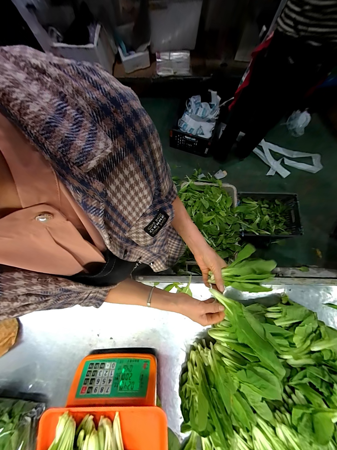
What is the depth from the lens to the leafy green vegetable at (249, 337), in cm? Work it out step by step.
Edge pixels: (210, 290), (280, 361)
Real size across the line of sight ≈ 21.9 cm
Size in pixels = sqrt((280 - 210)^2 + (361 - 290)^2) = 100 px
Focal length ≈ 150 px
Depth = focal length * real size / size in pixels = 150 * 21.9 / 100 = 32.9 cm
